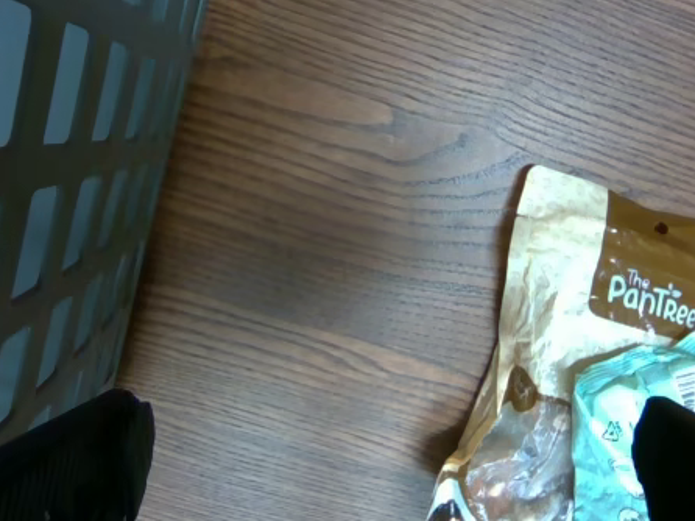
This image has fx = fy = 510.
Which half of the picture (right or left) would you mask so that the part of the snack bag seen at 630,276 disappears?
A: left
B: right
B: right

If the camera rolled a half turn around its lens axis, which side of the image would the grey basket seen at 38,50 be on, left or right?
A: left
B: right
B: right

If the snack bag seen at 630,276 were pushed to the right in the image, would it end up nearer the photo's centre?
A: no
B: yes
A: no

